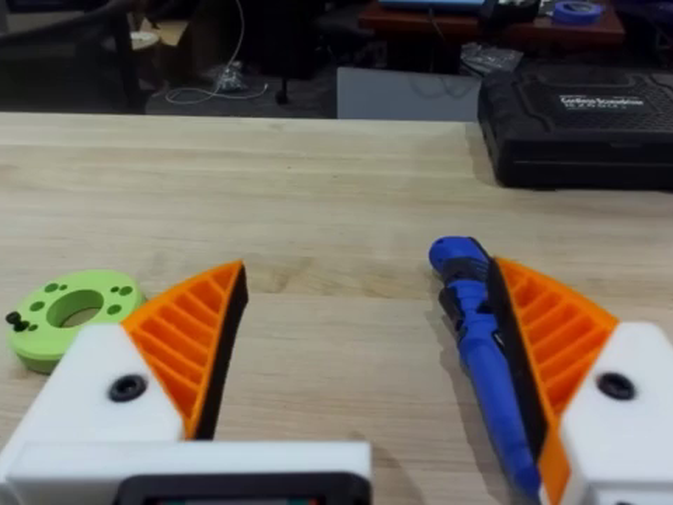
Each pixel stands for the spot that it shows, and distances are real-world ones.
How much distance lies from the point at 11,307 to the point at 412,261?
32.2 centimetres

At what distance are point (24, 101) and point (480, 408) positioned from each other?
1.18 m

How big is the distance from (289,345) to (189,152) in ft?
1.06

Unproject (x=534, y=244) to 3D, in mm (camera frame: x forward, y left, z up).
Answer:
(448, -177, 7)

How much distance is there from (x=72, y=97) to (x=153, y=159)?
2.463 ft

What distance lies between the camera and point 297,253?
1.478 feet

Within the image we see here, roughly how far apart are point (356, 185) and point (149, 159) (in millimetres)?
242

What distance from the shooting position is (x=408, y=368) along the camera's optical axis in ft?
1.16

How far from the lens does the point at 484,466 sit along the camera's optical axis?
296 mm

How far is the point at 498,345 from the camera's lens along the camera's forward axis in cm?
31.1

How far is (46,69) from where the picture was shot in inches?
43.61

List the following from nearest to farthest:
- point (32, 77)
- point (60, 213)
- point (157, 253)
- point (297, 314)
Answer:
1. point (297, 314)
2. point (157, 253)
3. point (60, 213)
4. point (32, 77)

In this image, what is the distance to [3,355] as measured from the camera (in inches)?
14.76

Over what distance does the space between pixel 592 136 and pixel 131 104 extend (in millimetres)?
1160

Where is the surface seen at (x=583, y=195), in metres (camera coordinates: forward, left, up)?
(0.503, -0.248, 0.057)

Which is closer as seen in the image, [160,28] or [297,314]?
[297,314]

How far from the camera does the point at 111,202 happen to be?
52.3cm

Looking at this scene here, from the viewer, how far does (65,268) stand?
0.45 metres

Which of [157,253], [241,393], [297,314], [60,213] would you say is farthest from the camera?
[60,213]

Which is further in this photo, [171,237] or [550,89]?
[550,89]

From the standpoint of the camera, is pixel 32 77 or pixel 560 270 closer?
pixel 560 270

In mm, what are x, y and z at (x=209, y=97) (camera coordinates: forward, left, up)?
(2950, 722, 887)

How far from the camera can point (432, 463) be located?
0.30m
